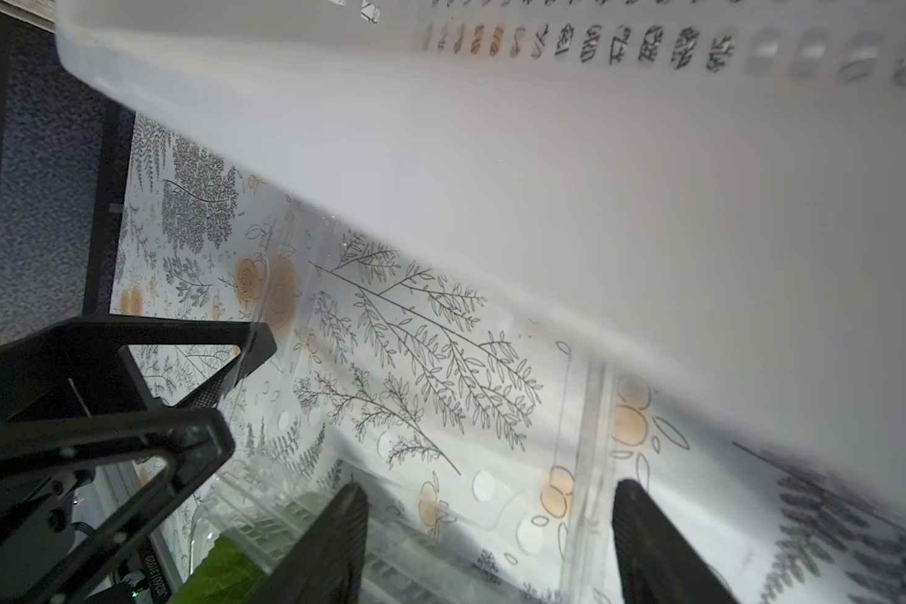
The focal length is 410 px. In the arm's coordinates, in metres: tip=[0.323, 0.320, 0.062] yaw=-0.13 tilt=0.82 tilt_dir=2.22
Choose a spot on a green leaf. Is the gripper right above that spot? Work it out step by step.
Green leaf: at (226, 577)
Spot straight below the gripper: (576, 449)
Error right in the image ≈ -0.103 m
Error up in the image ≈ -0.046 m
Image right, in the arm's axes = (cos(yaw), sin(yaw)) = (cos(-0.13), sin(-0.13)) = (0.992, -0.130)
Image up, in the arm's axes = (-sin(yaw), cos(yaw)) = (0.130, 0.992)
Move = error right · image right + error up · image up = -0.103 · (0.992, -0.130) + (-0.046) · (0.130, 0.992) = (-0.108, -0.032) m
Goal = tip + move = (0.323, 0.320) + (-0.108, -0.032) = (0.215, 0.288) m
Distance to move = √((-0.108)² + (-0.032)²) = 0.113 m
Lined up (within 0.02 m)? 0.113 ≥ 0.02, so no
